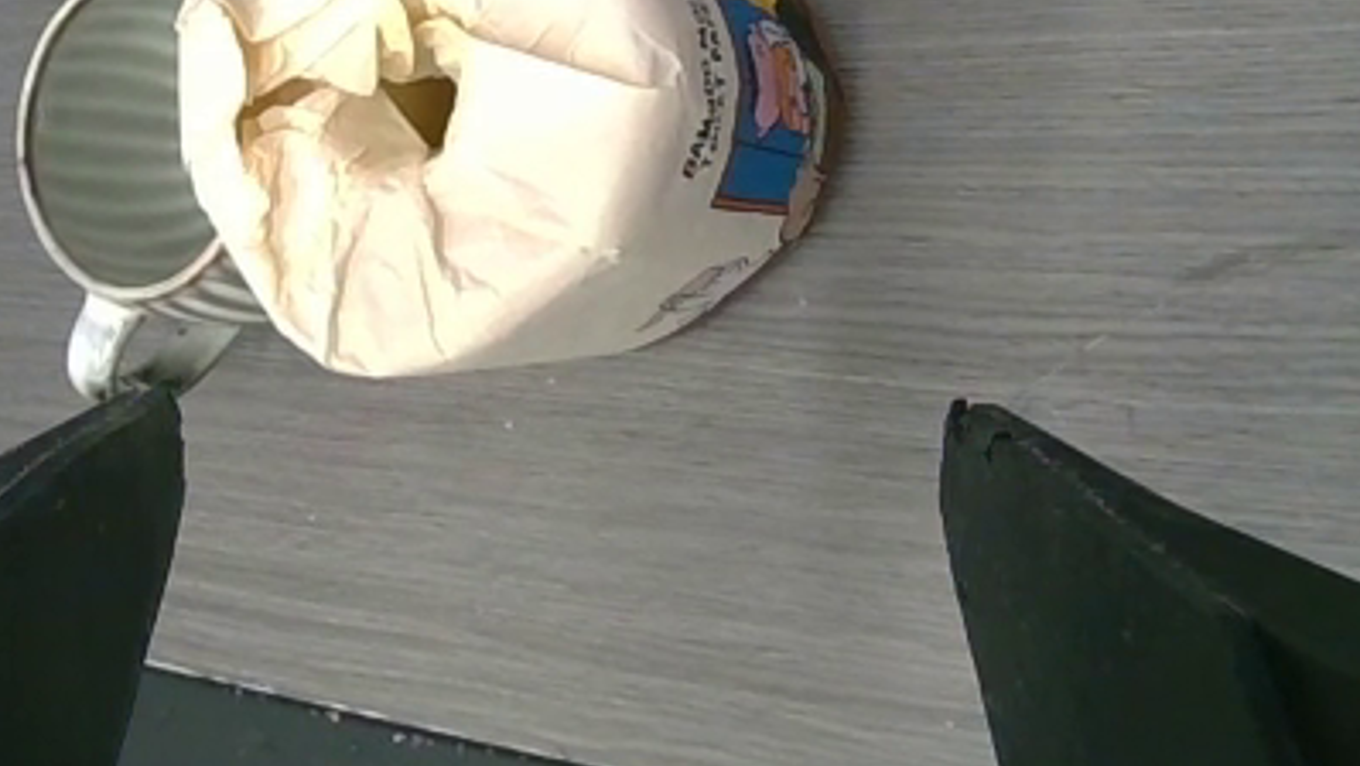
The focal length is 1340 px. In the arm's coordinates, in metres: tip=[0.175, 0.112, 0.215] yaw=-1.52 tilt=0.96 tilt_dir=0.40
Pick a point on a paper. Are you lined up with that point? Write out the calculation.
Paper: pixel (514, 104)
Going straight down, the gripper lands at: (922, 346)
Gap right in the image ≈ -0.050 m
Gap up in the image ≈ 0.048 m
Image right, in the arm's axes = (cos(yaw), sin(yaw)) = (cos(-1.52), sin(-1.52)) = (0.051, -0.999)
Image up, in the arm's axes = (-sin(yaw), cos(yaw)) = (0.999, 0.051)
Move = gap right * image right + gap up * image up = -0.050 * (0.051, -0.999) + 0.048 * (0.999, 0.051) = (0.045, 0.052) m
New position = tip + move = (0.175, 0.112) + (0.045, 0.052) = (0.220, 0.164) m
Length of the move = sqrt(0.045^2 + 0.052^2) = 0.069 m
Lined up (within 0.02 m)? 0.069 >= 0.02, so no
